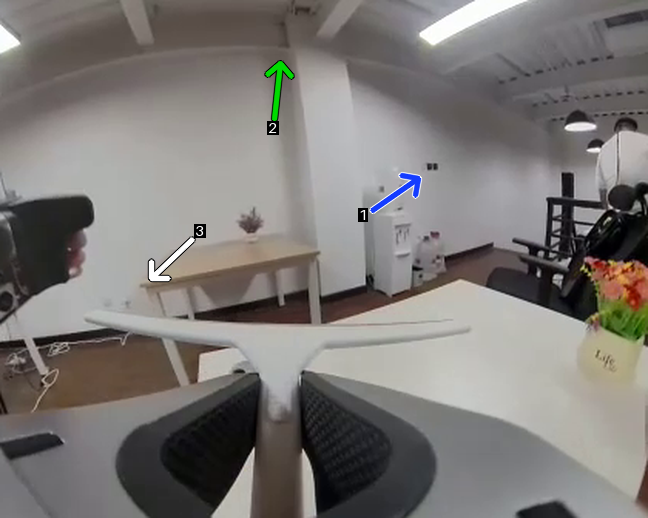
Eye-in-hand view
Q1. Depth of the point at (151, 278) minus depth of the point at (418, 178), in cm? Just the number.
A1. -179

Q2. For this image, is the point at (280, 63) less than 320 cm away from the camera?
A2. yes

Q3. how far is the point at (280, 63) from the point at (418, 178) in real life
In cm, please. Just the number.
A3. 206

